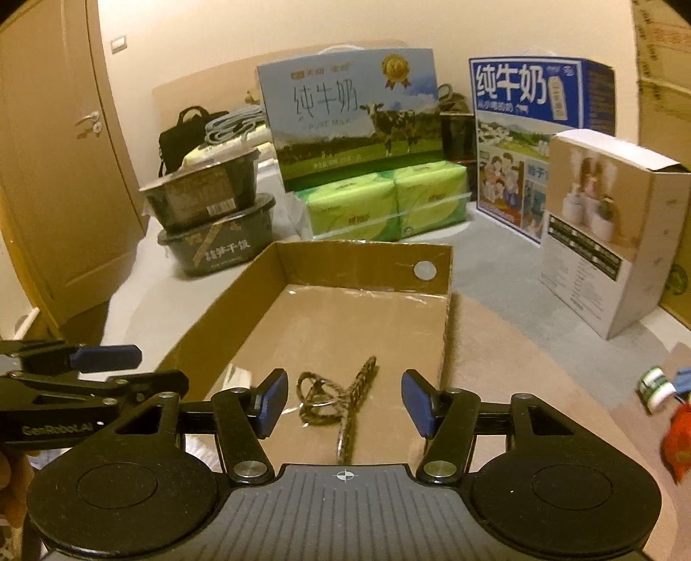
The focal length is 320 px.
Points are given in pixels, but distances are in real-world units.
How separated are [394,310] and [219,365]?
190 mm

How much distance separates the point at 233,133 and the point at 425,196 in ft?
2.64

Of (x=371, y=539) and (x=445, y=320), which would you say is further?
(x=445, y=320)

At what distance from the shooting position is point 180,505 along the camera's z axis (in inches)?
1.66

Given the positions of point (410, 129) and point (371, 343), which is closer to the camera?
point (371, 343)

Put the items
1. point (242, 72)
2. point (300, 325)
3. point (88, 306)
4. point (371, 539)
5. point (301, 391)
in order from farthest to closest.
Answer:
point (88, 306) > point (242, 72) > point (300, 325) > point (301, 391) > point (371, 539)

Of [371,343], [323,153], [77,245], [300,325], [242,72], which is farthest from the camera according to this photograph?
[77,245]

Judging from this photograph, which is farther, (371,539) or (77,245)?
(77,245)

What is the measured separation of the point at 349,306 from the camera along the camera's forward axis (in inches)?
14.23

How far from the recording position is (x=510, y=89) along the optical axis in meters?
0.34

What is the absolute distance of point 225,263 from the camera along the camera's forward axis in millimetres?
490

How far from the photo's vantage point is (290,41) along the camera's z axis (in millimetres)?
1174

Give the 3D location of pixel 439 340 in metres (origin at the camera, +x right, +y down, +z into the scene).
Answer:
(0.089, 0.040, 0.295)

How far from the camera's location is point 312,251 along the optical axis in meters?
0.37

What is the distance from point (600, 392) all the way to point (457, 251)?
0.27 meters

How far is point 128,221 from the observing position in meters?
1.36

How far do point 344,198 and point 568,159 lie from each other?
280 mm

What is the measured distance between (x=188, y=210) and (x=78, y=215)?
1437 millimetres

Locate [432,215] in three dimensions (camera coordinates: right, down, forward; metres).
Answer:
(0.132, -0.125, 0.469)

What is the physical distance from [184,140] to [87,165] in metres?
0.59

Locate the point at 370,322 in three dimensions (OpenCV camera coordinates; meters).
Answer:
(0.026, 0.025, 0.334)

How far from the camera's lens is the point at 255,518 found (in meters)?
0.04

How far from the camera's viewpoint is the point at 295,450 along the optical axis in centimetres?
22.6
